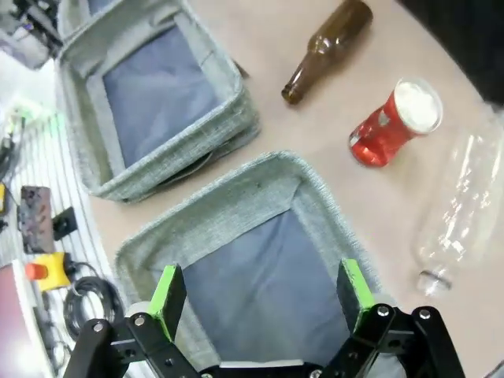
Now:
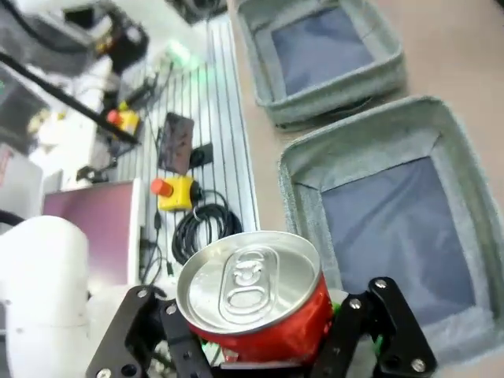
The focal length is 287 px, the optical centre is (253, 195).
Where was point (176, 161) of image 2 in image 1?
[40, 241]
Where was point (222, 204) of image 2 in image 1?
[96, 275]
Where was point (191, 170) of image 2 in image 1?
[60, 241]
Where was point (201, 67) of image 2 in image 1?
[52, 118]
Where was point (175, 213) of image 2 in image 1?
[59, 290]
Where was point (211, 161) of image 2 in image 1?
[76, 228]
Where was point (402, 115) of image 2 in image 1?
[245, 178]
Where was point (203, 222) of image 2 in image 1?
[85, 297]
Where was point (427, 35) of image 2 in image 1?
[280, 47]
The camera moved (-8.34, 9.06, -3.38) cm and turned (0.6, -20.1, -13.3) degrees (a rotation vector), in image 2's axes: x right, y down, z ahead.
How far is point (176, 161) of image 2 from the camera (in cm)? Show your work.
Same point in image 1: (40, 241)
Lens distortion: too large to triangulate
Depth ~ 61.3 cm
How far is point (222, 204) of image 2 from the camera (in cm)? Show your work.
Same point in image 1: (96, 275)
Lens distortion: too large to triangulate
Depth ~ 62.8 cm
